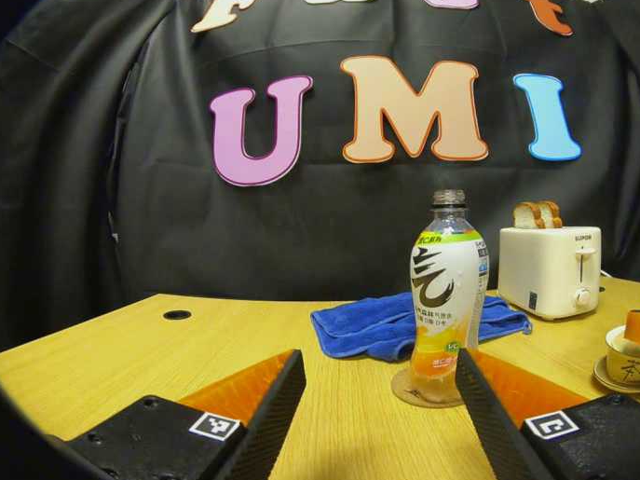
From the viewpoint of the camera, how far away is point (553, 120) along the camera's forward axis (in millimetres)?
548

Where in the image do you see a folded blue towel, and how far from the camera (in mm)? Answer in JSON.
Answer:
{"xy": [382, 325], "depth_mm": 365}

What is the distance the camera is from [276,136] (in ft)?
2.120

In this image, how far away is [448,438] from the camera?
0.169m

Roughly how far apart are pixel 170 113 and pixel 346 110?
18.22 inches

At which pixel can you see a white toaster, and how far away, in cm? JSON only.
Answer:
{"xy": [550, 269], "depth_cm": 33.2}

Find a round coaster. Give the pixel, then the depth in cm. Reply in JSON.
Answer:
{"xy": [405, 392], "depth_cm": 24.4}

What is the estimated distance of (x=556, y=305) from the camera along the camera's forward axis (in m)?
0.325

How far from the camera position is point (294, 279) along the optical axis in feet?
2.174

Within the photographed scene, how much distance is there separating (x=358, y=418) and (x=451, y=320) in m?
0.131

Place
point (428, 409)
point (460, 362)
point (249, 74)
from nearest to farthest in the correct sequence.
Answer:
point (460, 362) < point (428, 409) < point (249, 74)

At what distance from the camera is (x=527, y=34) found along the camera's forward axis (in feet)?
1.750

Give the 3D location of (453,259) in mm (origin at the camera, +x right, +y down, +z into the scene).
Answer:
(93, 17, 195)

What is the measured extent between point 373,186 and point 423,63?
0.386 metres

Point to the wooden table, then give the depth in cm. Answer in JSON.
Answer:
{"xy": [158, 349], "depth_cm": 35.4}

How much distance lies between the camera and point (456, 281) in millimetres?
196

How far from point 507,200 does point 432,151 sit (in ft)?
0.726

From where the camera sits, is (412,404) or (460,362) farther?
(412,404)

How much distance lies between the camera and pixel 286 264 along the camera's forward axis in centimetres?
66.2

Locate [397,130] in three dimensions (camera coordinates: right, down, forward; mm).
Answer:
(162, -272, 597)

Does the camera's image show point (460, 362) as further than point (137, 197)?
No
